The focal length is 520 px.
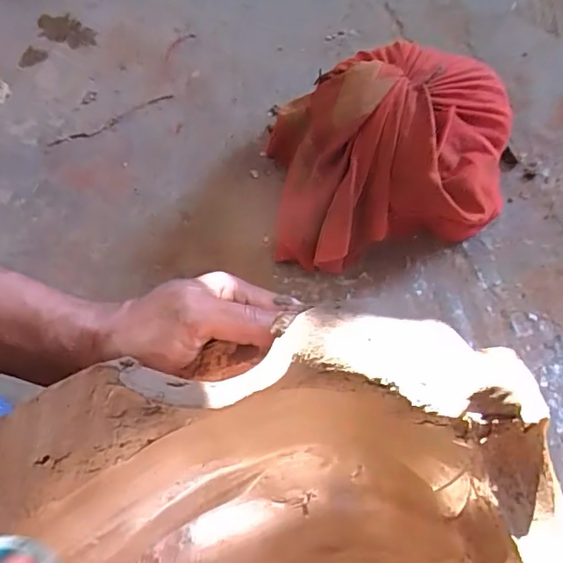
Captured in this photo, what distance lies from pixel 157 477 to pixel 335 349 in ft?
0.45

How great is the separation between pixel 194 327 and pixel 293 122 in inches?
9.89

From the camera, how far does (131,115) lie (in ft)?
1.72

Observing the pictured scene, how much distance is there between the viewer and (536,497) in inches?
11.08

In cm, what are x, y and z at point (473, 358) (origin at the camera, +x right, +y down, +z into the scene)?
(9.9, 3.9, 26.5)

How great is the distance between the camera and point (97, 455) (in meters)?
0.27

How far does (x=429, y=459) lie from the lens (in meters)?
0.29

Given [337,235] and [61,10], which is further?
[61,10]

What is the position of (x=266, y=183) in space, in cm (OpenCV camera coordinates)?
(-1.4, -9.2, 48.7)

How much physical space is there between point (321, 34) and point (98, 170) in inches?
11.16

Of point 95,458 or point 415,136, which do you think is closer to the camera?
point 95,458

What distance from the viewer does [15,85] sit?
0.55m

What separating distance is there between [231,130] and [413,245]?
214mm

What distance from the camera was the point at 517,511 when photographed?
279 mm

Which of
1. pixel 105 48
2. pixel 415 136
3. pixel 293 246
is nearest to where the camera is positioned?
pixel 415 136

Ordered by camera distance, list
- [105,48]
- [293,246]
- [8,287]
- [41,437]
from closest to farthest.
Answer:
[41,437]
[8,287]
[293,246]
[105,48]

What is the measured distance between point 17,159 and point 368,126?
350mm

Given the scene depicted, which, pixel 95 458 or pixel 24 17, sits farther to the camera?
pixel 24 17

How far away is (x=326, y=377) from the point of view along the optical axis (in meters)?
0.27

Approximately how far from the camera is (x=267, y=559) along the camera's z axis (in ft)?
1.15

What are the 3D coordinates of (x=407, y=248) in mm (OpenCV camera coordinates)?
(112, -29, 459)

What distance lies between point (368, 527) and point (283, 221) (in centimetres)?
24.8

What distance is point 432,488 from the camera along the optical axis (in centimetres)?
30.2
